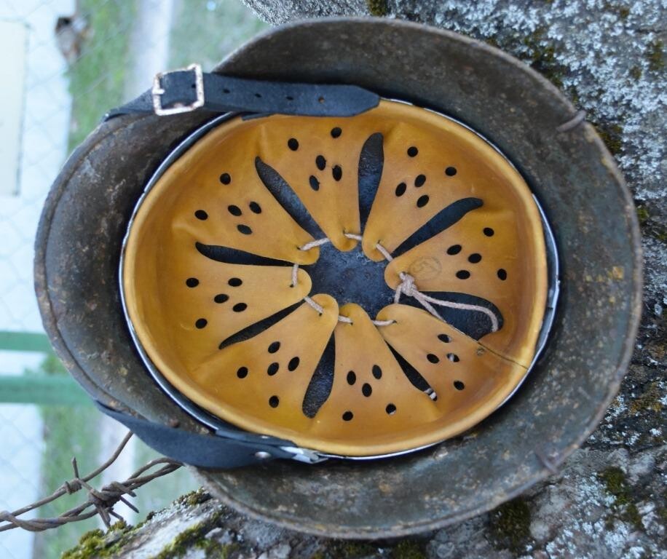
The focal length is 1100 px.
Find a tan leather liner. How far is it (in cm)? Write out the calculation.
Pixel: (297, 343)
Edges: (125, 270), (545, 287)
Size in the image = √((545 − 125)² + (287 − 270)²) = 420 px
Actual size ≈ 21.3 cm
Depth = focal length × actual size ÷ size in the image = 1100 × 21.3 ÷ 420 = 55.8 cm
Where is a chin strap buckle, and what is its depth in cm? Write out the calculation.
Pixel: (178, 105)
Edges: (153, 105), (203, 79)
Size in the image = √((203 − 153)² + (105 − 79)²) = 56 px
Actual size ≈ 2.5 cm
Depth = focal length × actual size ÷ size in the image = 1100 × 2.5 ÷ 56 = 49.1 cm
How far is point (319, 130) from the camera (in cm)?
55.1
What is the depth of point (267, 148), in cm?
55.1
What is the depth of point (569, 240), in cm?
52.1
